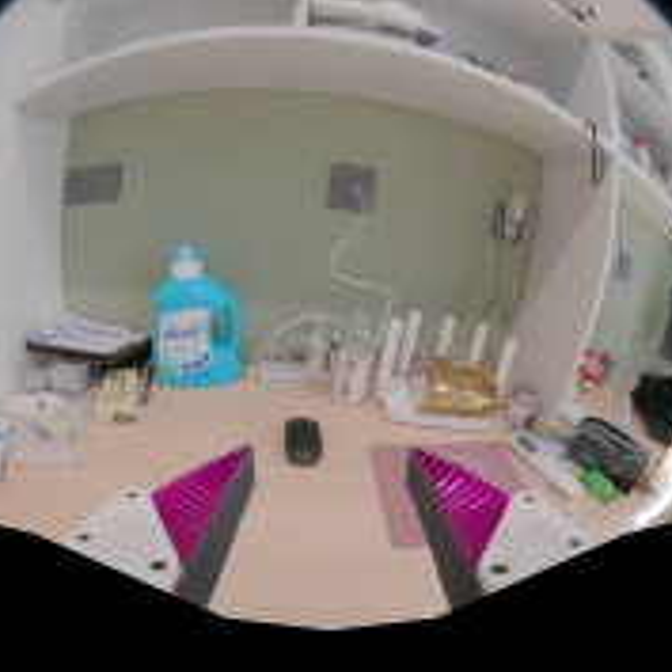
**Question:** Point column 480, row 286 or point column 108, row 491, which one's closer?
**Answer:** Point column 108, row 491.

**Question:** Work out which of point column 522, row 290 and point column 548, row 408 is closer to the camera.
**Answer:** Point column 548, row 408.

**Question:** From where this photo was taken, how far away is point column 389, row 430 (m)?
**Answer:** Approx. 0.586 metres.

**Question:** Estimate depth: point column 449, row 142. In m, please.
**Answer:** Approx. 0.595 metres.

**Question:** What's the distance from my viewpoint to point column 347, row 203 (m)?
**Answer:** Approx. 0.632 metres.

